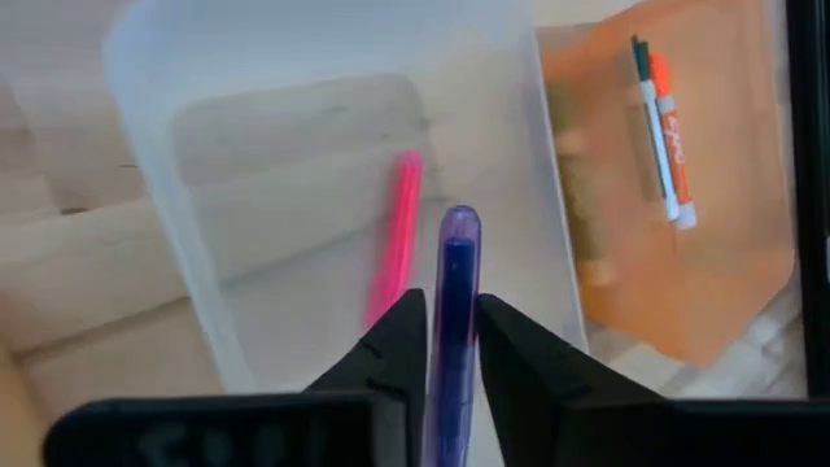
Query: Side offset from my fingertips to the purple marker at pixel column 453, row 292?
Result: 0.002m to the left
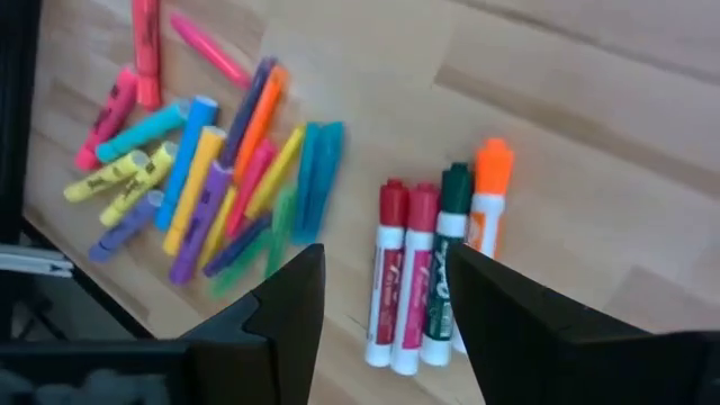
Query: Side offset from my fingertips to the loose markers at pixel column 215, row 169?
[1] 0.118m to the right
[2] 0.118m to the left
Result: 2
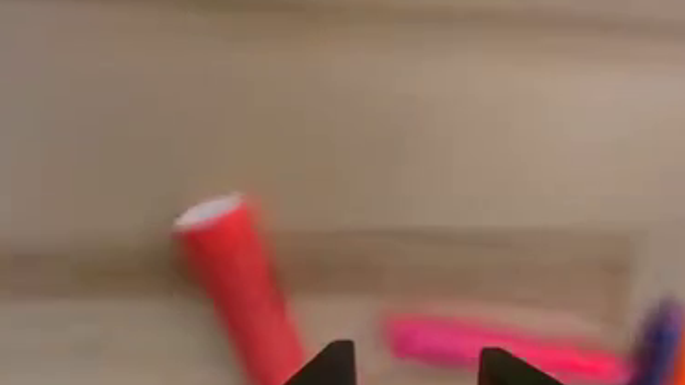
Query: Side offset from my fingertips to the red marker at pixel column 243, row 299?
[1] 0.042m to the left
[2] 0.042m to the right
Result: 1
